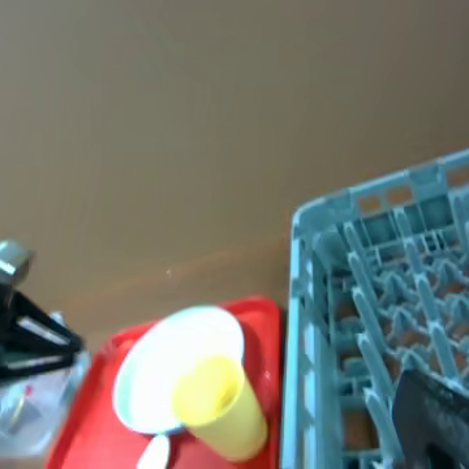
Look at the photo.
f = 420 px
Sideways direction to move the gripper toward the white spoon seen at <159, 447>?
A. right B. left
B.
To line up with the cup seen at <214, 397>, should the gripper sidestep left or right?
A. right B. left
A.
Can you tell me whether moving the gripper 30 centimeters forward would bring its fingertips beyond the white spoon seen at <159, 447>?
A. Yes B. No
A.
